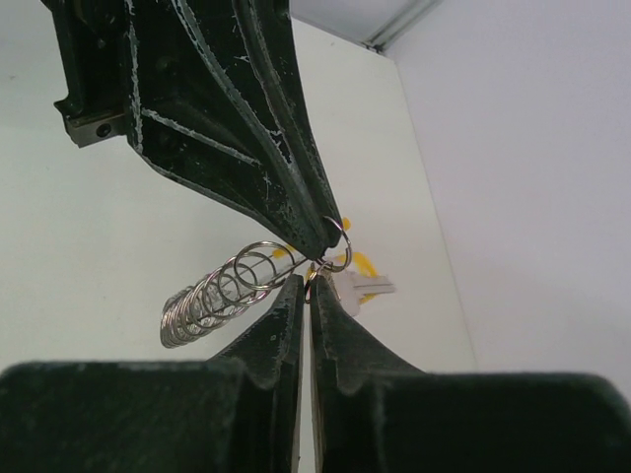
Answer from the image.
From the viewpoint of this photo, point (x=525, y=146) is 0.666 m away.
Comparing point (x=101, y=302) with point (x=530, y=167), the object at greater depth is point (x=530, y=167).
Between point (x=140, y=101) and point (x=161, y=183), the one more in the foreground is point (x=140, y=101).
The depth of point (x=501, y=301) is 0.695 m.
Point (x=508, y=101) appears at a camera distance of 0.689 m.
